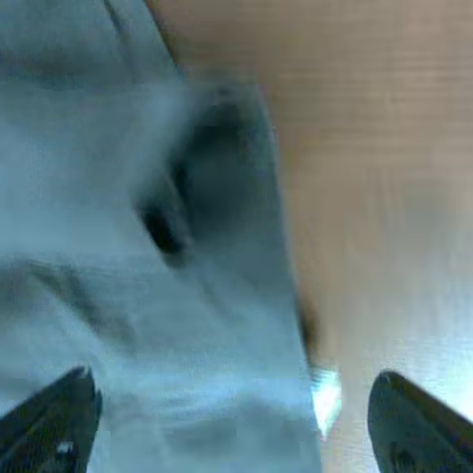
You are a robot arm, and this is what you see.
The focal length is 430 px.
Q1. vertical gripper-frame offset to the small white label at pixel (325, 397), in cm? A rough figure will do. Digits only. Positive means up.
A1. -6

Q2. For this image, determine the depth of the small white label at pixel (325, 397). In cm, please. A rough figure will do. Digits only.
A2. 17

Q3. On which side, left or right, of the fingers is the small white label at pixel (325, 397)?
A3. right

